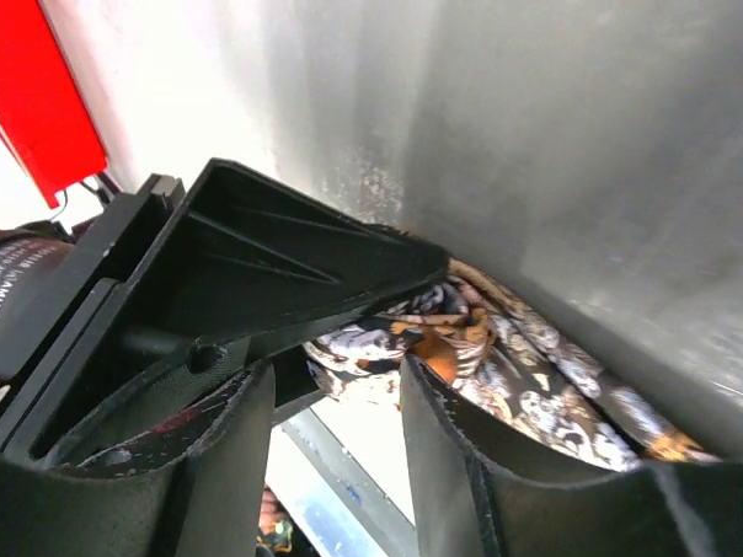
Find the left/right offset of the fabric seen at (481, 338) relative to the tips of the gripper. Measure in cm. Reply in plain English. -> Compared with the fingertips, the fabric seen at (481, 338) sits off to the side by 4.3 centimeters to the right.
